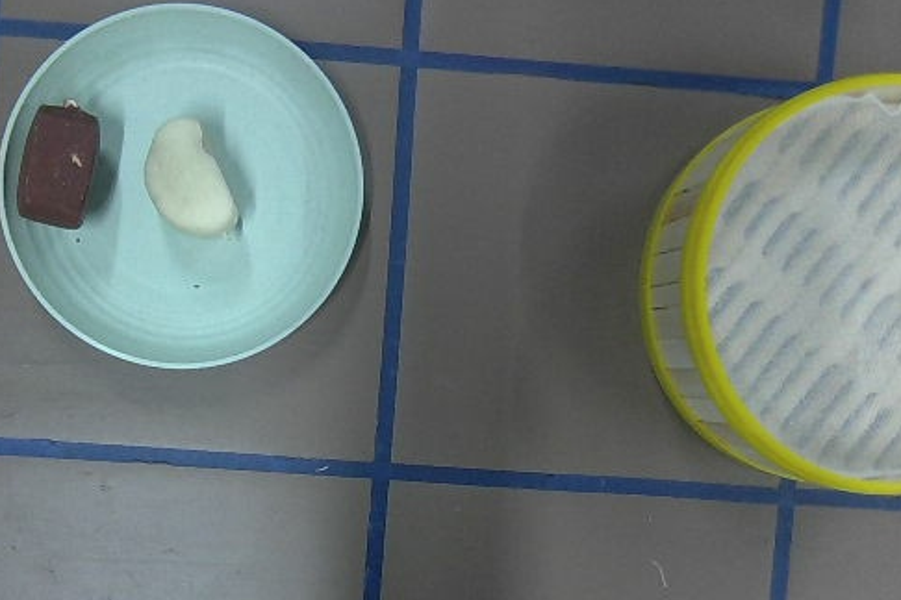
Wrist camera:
The physical length of the cream bun seen at (191,178) comes to roughly 6.3 cm.
For the brown bun seen at (62,165), the width is 3.5 cm.
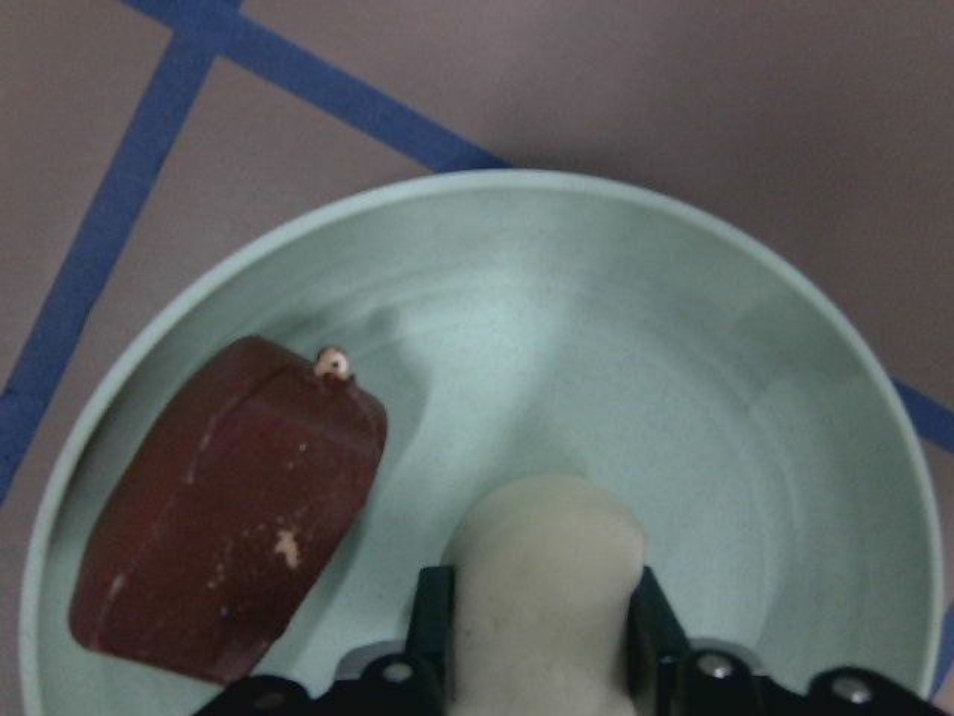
The physical length of the dark reddish-brown bun seen at (225,539) comes to roughly 5.7 cm.
For the dark reddish-brown bun seen at (225,539), the width is 4.0 cm.
